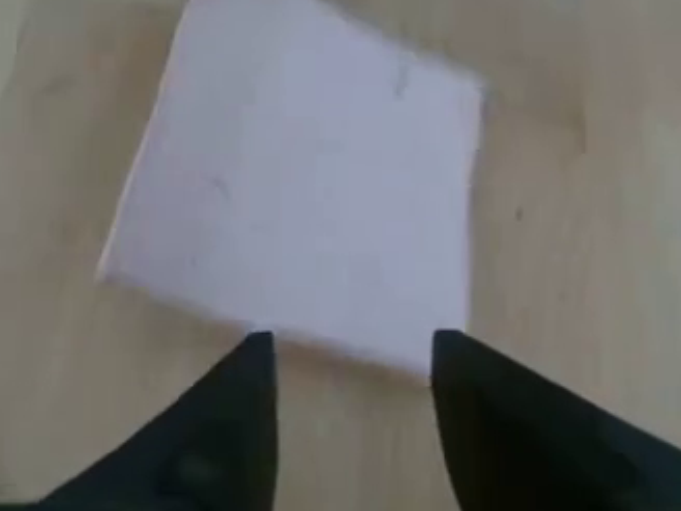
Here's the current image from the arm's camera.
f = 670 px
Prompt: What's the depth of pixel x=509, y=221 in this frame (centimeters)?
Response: 16.1 centimetres.

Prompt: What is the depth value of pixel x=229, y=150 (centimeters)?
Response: 15.4 centimetres.

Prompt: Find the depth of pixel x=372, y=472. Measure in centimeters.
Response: 13.9 centimetres.

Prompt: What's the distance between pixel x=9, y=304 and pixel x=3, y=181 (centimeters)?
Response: 2.9 centimetres.

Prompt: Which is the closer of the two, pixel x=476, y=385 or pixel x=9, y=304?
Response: Pixel x=476, y=385.

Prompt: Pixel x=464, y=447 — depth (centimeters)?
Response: 9.2 centimetres.

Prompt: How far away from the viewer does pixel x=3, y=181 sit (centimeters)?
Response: 14.5 centimetres.

